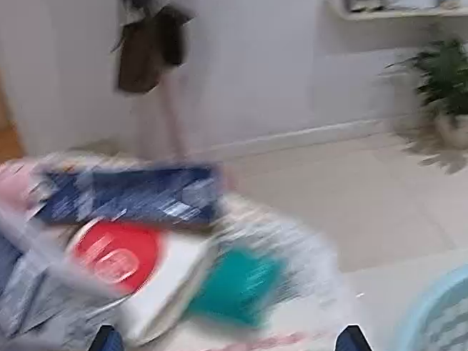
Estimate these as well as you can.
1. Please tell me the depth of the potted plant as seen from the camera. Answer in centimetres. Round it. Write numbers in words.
One hundred fifty-two centimetres.
